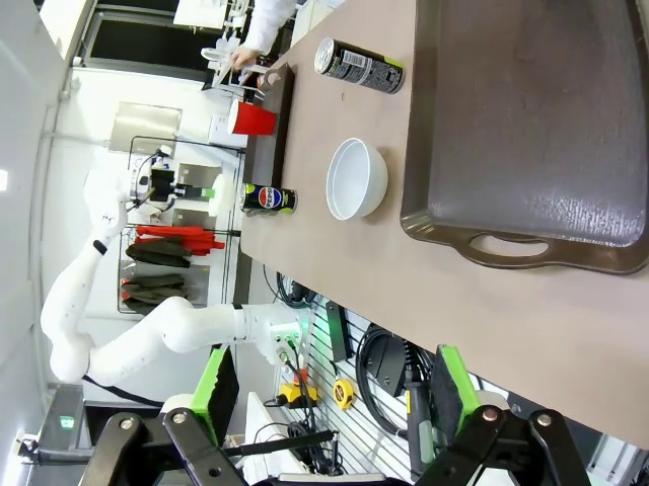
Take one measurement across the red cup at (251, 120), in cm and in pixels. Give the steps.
Real size ≈ 7.5 cm
Edges: (250, 135), (254, 105)
Size in pixels = √((254 − 250)² + (135 − 105)²) = 30 px
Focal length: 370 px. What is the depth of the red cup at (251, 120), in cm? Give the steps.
Distance from the camera = focal length × real size / size in pixels = 370 × 7.5 / 30 = 92.5 cm
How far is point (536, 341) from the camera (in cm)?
27.8
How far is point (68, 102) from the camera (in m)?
3.286
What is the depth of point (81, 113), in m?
3.385
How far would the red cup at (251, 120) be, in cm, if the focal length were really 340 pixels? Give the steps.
Distance from the camera = focal length × real size / size in pixels = 340 × 7.5 / 30 = 85.0 cm
